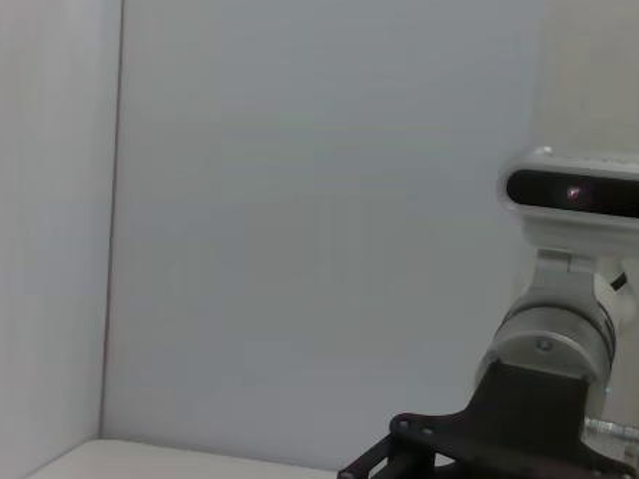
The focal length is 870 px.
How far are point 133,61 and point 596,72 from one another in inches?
37.87

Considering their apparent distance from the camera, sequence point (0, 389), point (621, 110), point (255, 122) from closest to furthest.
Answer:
point (0, 389) → point (255, 122) → point (621, 110)

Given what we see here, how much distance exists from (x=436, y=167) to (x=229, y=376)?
279 mm

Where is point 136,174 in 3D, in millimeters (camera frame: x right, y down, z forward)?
(-176, -62, 841)

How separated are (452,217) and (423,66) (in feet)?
0.43

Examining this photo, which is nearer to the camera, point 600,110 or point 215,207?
point 215,207

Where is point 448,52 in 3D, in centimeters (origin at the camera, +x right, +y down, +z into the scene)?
(11.0, -15.9, 75.9)

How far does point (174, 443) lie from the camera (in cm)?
85.0

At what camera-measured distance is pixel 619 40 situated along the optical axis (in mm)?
1522

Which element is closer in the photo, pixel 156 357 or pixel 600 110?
pixel 156 357

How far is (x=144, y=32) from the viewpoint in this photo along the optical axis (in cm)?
82.9

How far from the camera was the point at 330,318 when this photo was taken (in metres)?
0.81

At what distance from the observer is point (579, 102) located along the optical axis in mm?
1538

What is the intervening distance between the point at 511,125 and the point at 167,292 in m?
0.35

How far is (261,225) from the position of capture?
81.6cm

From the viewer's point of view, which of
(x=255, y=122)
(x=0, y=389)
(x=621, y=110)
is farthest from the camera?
(x=621, y=110)

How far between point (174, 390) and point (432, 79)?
0.38 meters

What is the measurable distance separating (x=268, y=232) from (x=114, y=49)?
22.4 cm

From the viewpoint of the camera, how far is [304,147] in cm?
79.9

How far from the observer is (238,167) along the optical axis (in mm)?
817

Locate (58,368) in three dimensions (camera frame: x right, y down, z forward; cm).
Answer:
(-23.0, 11.4, 76.8)

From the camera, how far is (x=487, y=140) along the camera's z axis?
75.6 centimetres

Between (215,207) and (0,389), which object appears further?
(215,207)
